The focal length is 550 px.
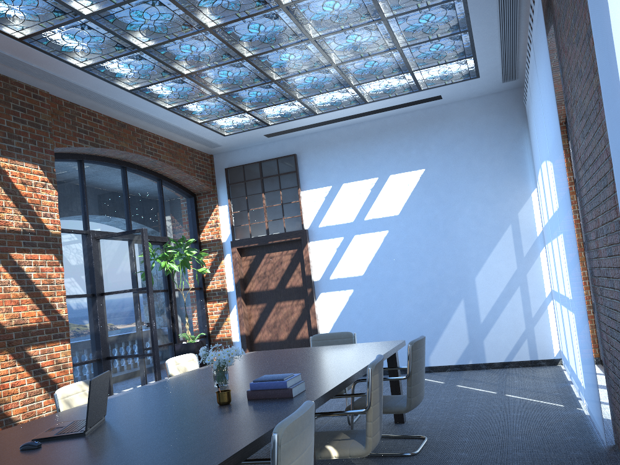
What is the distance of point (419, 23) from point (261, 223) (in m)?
4.51

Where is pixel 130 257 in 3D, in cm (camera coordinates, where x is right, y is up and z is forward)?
(-230, -32, 705)

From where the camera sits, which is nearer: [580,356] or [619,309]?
[619,309]

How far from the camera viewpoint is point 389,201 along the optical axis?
8.59 m

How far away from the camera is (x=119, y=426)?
2.90 metres

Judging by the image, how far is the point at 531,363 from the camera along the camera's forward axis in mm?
7720

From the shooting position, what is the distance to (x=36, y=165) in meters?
5.97

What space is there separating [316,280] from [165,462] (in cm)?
683

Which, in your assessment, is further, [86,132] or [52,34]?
[86,132]

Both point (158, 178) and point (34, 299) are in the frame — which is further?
point (158, 178)

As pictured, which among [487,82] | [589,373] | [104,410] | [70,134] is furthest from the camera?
[487,82]

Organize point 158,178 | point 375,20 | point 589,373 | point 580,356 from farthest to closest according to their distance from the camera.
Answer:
1. point 158,178
2. point 375,20
3. point 580,356
4. point 589,373

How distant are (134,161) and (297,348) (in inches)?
157

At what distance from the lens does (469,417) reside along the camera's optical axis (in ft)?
17.6

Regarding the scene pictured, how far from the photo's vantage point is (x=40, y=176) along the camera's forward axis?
6.00 metres

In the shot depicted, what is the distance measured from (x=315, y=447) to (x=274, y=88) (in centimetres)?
478

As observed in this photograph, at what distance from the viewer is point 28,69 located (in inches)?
223

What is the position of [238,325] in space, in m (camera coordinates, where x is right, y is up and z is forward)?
(-1.22, -1.60, 9.36)

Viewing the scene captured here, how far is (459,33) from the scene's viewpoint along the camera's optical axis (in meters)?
6.05

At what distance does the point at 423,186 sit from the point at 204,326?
438 cm

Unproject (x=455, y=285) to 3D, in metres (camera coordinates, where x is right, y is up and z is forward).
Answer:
(2.17, -0.79, 8.16)

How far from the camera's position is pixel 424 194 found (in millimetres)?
8410

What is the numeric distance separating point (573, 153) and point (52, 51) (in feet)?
15.8
